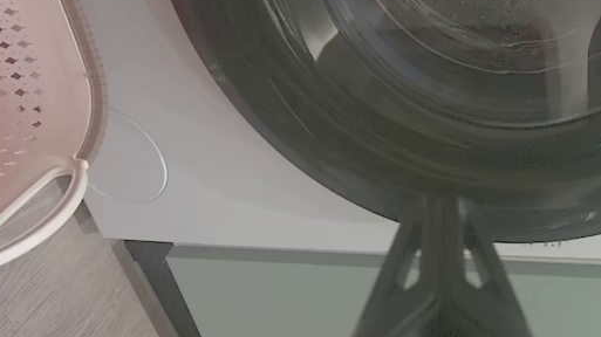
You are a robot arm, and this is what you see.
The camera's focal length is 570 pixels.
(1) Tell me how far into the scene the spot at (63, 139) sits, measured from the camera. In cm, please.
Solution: 53.1 centimeters
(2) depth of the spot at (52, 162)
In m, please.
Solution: 0.519 meters
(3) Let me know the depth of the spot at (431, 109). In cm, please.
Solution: 48.6 centimeters
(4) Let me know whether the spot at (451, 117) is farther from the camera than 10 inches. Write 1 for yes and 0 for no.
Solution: 1
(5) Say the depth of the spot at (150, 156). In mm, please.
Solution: 628 millimeters
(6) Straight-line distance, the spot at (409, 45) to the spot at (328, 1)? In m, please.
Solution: 0.075 meters
